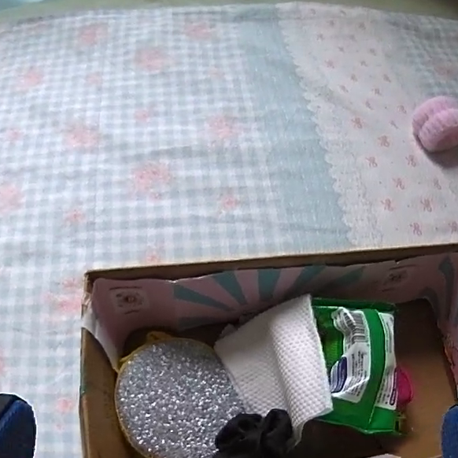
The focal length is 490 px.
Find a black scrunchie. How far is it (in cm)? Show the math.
Position in the image: (253, 451)
Endpoints: (213, 454), (294, 438)
Apparent size = √((294 - 213)² + (454 - 438)²) = 83 px
Real size ≈ 6.2 cm
Depth = focal length × real size / apparent size = 490 × 6.2 / 83 = 36.6 cm
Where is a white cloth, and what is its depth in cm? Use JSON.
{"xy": [280, 363], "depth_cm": 36.6}
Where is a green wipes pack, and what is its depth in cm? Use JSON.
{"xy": [361, 372], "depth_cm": 34.2}
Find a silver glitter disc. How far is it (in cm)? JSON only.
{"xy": [174, 402], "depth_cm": 36.5}
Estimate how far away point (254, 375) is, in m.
0.39
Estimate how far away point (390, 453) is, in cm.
33.7
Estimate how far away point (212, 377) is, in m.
0.39
